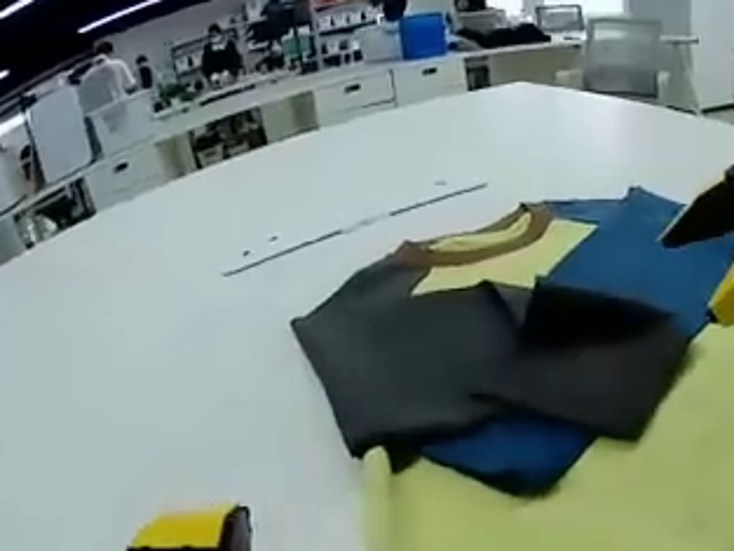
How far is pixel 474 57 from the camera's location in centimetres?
242.6

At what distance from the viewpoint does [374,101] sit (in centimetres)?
235.7

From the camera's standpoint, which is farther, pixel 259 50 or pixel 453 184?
pixel 259 50

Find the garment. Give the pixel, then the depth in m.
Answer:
(528,341), 0.268 m

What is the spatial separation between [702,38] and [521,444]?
464.4cm

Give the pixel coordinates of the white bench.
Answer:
[59, 364]

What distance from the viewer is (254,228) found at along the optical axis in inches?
22.34

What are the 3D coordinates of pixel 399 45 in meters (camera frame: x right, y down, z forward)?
(0.114, -1.315, 2.651)

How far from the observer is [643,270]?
0.300 metres

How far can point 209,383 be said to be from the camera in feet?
1.061

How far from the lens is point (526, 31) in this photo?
8.386 ft

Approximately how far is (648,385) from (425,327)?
0.459 ft

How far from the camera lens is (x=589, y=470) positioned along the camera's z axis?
0.186 m

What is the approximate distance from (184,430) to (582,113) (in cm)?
75.6

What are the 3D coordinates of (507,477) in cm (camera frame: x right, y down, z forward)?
(5.6, 8.6, 19.1)

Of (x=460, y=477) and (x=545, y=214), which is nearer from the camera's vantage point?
(x=460, y=477)

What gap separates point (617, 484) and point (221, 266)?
0.419 m

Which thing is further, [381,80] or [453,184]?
[381,80]

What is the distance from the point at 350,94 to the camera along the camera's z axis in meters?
2.312
